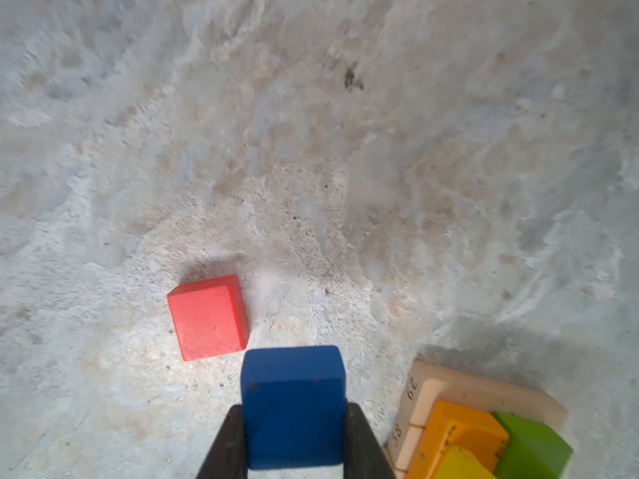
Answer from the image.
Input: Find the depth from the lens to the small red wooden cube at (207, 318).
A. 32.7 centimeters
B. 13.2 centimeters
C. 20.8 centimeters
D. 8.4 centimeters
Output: B
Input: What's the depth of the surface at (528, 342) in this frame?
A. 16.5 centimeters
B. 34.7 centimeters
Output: A
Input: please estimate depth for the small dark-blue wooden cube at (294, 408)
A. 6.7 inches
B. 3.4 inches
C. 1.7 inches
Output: B
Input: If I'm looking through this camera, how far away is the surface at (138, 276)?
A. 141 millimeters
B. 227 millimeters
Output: A
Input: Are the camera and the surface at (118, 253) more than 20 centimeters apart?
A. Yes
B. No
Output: B
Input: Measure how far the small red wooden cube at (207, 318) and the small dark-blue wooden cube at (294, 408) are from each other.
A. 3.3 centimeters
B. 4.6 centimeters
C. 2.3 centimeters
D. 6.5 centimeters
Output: D
